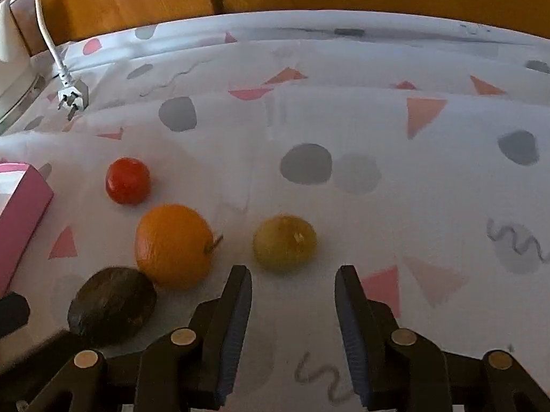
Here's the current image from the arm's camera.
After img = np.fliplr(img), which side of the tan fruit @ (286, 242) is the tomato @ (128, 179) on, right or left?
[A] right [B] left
A

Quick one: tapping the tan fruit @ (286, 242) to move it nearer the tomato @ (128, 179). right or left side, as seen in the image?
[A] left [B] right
B

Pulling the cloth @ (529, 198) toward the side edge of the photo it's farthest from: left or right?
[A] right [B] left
B

